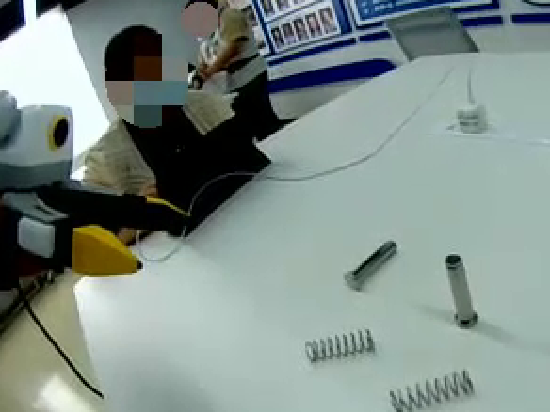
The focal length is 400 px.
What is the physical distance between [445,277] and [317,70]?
341.7cm

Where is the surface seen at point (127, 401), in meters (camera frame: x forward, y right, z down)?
(0.351, -0.165, 0.182)

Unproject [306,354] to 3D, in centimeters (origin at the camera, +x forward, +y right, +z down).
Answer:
(29.4, 2.1, 11.5)

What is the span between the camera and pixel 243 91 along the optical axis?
2.506m

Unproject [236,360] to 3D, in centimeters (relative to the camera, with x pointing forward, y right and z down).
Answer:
(32.8, -3.9, 13.0)

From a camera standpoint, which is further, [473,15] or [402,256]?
[473,15]

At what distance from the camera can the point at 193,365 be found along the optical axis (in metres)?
0.349

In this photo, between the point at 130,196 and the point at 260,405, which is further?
the point at 130,196

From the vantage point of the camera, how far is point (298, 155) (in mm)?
723

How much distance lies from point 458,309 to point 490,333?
29 millimetres

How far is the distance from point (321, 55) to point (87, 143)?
2.691 m

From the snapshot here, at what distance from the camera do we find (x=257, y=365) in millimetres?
310

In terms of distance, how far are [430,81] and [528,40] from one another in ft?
5.011

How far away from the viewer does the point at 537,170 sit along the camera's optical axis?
1.211 ft

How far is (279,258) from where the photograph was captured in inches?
17.26

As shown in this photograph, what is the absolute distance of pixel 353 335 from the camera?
0.286m

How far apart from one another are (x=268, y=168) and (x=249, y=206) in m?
0.140

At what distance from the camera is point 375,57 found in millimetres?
2844

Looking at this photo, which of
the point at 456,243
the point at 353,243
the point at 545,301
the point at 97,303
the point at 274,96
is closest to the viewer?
the point at 545,301

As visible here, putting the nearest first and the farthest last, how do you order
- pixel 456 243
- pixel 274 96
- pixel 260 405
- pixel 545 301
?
pixel 545 301, pixel 260 405, pixel 456 243, pixel 274 96

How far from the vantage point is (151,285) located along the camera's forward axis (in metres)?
0.546

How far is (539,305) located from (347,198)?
29.2 cm

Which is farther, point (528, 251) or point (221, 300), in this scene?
point (221, 300)
